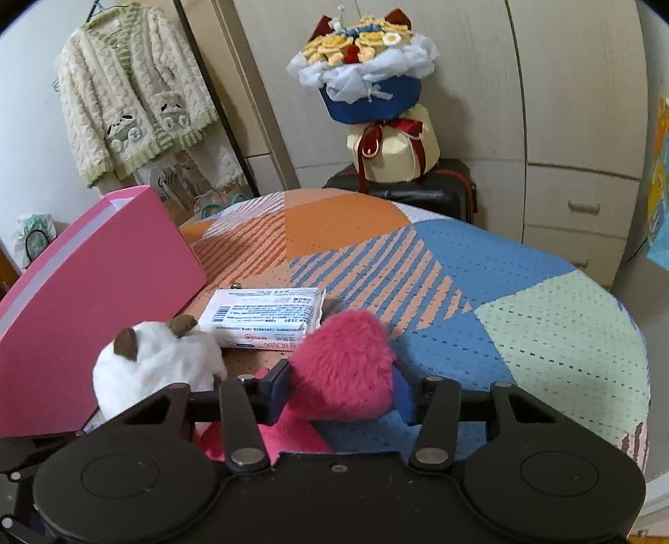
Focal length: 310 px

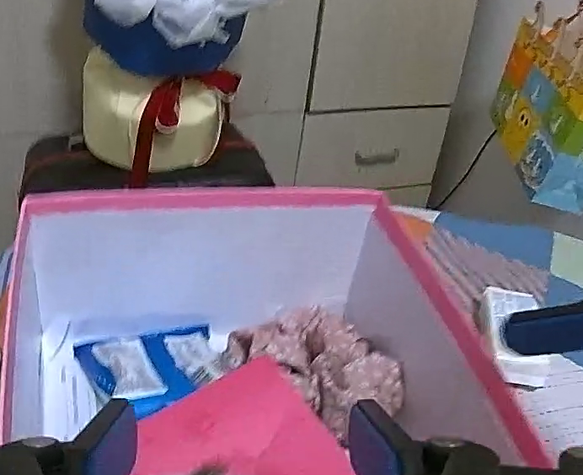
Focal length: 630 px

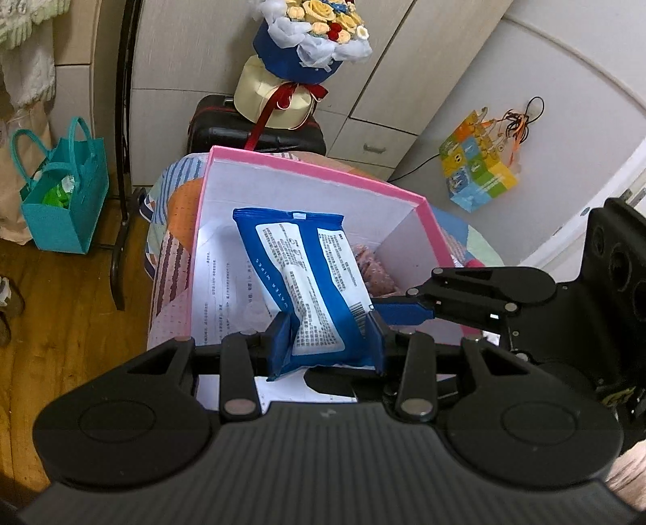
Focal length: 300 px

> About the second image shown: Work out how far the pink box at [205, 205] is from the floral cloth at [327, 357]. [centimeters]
A string stretched from the pink box at [205, 205] to the floral cloth at [327, 357] would measure 10.6 cm.
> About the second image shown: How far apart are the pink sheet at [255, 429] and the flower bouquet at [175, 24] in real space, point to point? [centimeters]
The Euclidean distance from the pink sheet at [255, 429] to the flower bouquet at [175, 24] measures 50.0 cm.
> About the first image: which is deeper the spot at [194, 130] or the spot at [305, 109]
Measured from the camera, the farther of the spot at [194, 130] and the spot at [305, 109] is the spot at [194, 130].
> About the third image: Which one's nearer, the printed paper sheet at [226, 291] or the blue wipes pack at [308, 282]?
Looking at the printed paper sheet at [226, 291] and the blue wipes pack at [308, 282], the camera sits closer to the blue wipes pack.
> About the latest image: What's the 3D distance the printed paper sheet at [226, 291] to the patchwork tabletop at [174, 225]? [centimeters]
The estimated distance from the patchwork tabletop at [174, 225] to the printed paper sheet at [226, 291] is 8.7 cm.
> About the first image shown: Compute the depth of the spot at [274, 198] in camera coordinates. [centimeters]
From where the picture was taken, the spot at [274, 198] is about 42.0 cm away.
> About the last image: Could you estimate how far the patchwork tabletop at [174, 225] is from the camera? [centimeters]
The picture puts the patchwork tabletop at [174, 225] at a depth of 27.0 cm.
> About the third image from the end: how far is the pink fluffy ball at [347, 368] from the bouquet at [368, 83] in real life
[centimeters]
A straight line from the bouquet at [368, 83] to the pink fluffy ball at [347, 368] would be 49.2 cm long.
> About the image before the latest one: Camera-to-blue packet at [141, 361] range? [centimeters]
The picture puts the blue packet at [141, 361] at a depth of 33.6 cm.
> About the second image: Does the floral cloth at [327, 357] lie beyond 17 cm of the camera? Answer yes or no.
Yes
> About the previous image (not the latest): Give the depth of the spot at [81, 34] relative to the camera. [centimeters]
The camera sees the spot at [81, 34] at a depth of 86.9 cm.
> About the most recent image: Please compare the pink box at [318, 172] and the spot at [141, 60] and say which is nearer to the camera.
Between the pink box at [318, 172] and the spot at [141, 60], the lens is nearest to the pink box at [318, 172].
